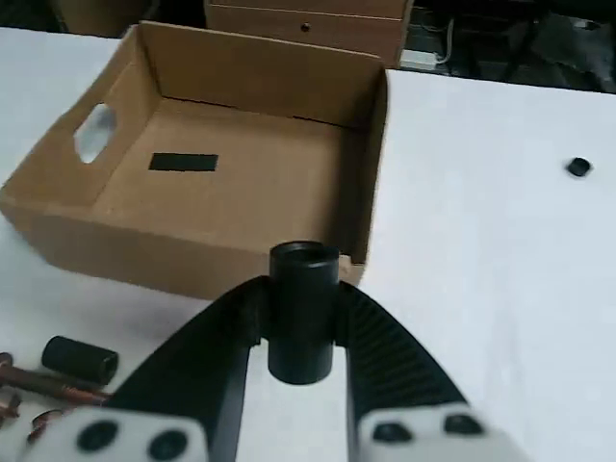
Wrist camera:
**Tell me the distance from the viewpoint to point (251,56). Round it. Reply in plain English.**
Depth: 32 cm.

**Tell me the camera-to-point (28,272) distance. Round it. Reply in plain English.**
That's 27 cm.

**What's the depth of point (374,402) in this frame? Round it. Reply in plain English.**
Close to 9 cm.

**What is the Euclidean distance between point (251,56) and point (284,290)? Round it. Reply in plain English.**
It's about 25 cm.

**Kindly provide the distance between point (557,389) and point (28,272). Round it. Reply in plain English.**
Straight line: 32 cm.

